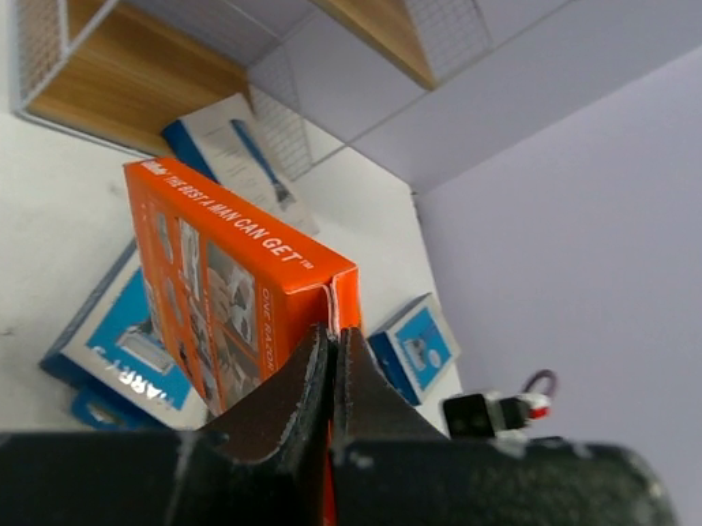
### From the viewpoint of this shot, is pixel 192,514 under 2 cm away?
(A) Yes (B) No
B

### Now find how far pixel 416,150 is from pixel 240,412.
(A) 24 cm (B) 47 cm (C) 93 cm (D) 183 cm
C

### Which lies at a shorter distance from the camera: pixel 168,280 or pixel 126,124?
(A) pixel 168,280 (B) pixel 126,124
A

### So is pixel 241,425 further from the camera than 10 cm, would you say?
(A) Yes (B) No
B

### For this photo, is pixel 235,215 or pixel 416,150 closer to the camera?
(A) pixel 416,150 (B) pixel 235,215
B

